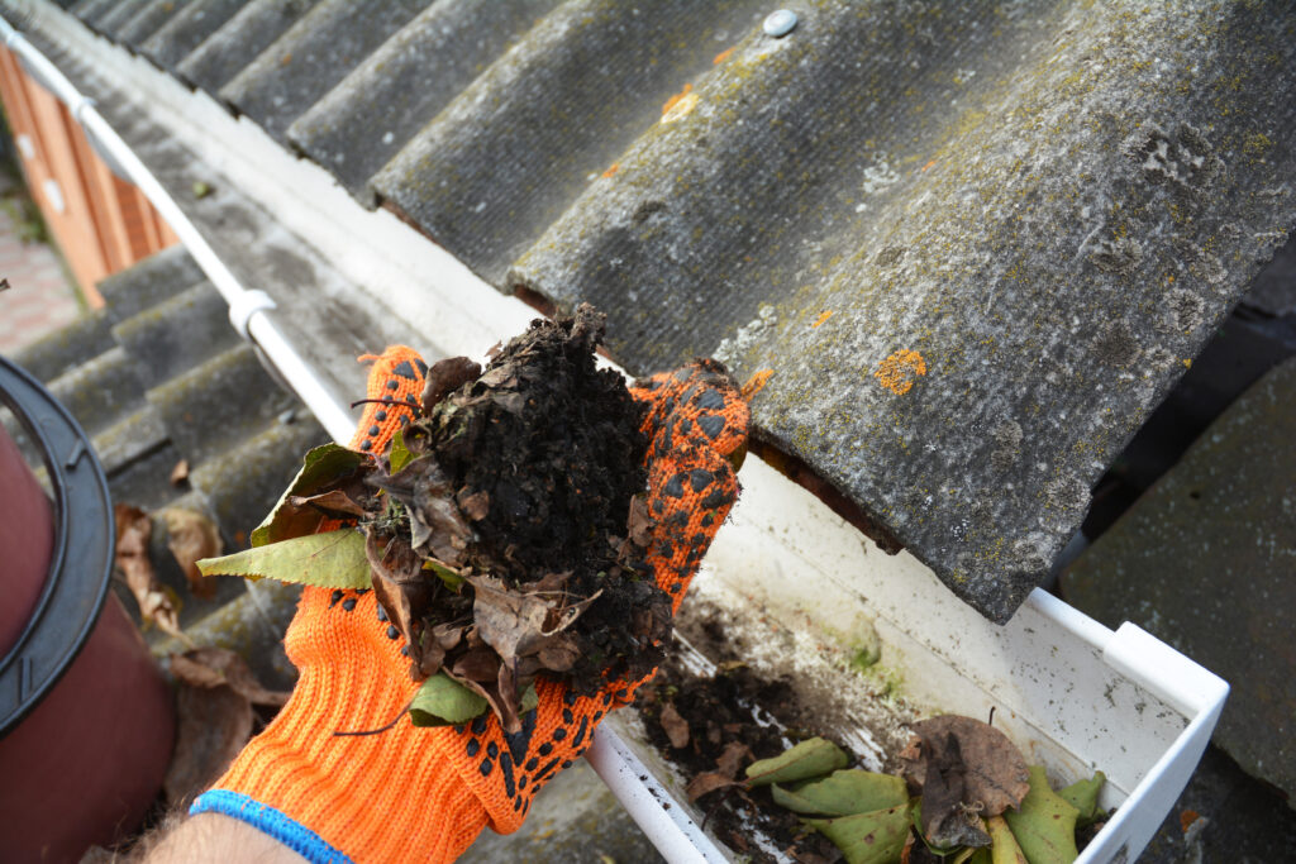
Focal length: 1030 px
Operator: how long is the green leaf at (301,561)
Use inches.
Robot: 2.6 inches
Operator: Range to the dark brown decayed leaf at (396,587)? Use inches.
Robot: 14.8 inches
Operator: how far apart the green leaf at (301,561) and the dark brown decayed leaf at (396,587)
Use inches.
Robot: 1.8 inches
